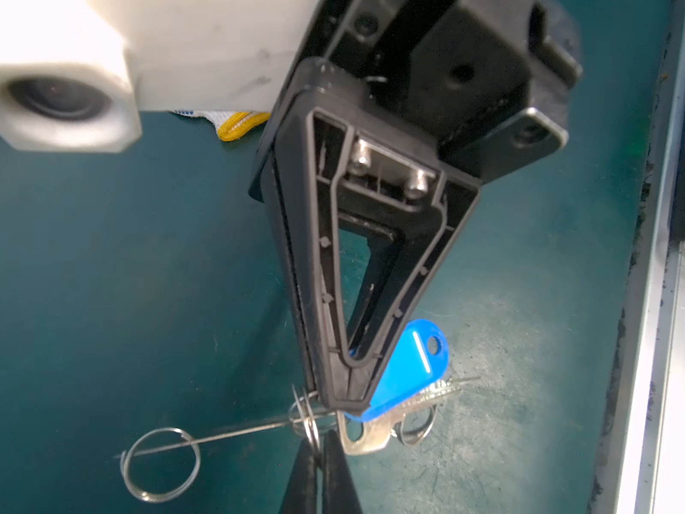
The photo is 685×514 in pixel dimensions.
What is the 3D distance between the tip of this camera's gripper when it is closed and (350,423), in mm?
15

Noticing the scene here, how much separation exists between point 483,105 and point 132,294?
0.242 m

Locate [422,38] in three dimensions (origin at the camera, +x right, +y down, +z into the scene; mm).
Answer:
(16, -42, 67)

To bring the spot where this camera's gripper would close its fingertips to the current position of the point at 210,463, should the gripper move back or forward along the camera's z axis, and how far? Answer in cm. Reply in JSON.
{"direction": "forward", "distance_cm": 7.9}

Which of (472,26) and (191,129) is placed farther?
(191,129)

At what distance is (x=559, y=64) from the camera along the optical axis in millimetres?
74

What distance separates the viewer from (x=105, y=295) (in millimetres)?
204

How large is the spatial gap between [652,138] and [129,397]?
1.533ft

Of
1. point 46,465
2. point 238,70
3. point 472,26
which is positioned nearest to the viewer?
point 472,26

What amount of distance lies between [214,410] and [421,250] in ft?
0.559

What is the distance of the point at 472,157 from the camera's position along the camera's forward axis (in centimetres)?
8.8

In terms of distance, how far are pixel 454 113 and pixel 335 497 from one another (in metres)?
0.094

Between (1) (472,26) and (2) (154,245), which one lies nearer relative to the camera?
(1) (472,26)

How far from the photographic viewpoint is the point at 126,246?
0.220m

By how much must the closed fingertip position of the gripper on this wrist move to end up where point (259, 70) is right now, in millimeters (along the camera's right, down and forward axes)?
(-16, -111, 2)

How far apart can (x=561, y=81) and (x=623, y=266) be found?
0.233 metres

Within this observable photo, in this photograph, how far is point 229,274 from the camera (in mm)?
216

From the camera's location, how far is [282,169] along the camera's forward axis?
8.1cm

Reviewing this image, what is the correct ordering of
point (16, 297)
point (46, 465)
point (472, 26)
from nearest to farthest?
1. point (472, 26)
2. point (46, 465)
3. point (16, 297)

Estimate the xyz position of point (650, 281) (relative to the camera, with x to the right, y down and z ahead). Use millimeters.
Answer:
(224, 18, 234)

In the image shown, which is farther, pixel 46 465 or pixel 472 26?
pixel 46 465

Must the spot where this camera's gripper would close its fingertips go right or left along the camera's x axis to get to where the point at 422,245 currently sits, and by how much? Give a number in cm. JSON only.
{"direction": "right", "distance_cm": 3.5}

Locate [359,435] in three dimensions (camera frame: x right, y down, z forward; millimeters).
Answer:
(5, 55, 90)

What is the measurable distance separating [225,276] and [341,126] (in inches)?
6.85

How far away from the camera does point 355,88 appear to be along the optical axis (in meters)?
0.078

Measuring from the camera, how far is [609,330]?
0.722 feet

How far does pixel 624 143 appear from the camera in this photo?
28.7 centimetres
